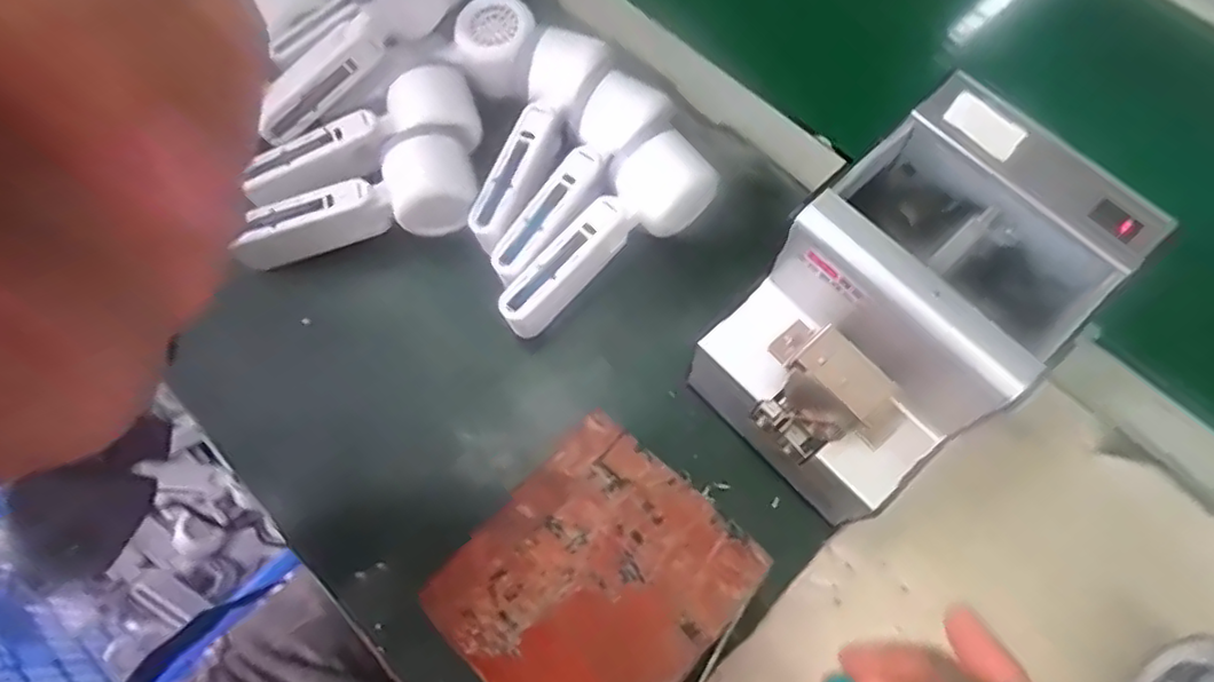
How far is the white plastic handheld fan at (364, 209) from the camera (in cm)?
45.8
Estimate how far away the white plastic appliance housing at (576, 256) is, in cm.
45.0
